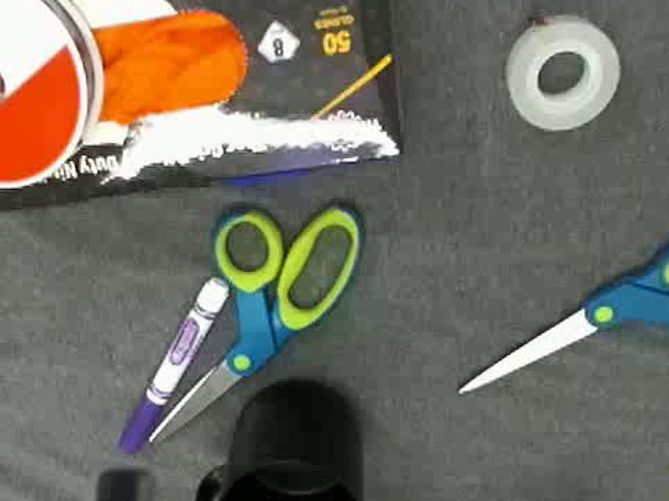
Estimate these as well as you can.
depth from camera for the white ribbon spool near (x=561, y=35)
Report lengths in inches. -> ~20.4 inches
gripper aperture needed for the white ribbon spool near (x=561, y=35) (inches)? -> ~2.2 inches
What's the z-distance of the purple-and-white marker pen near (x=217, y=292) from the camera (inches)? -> ~24.3 inches
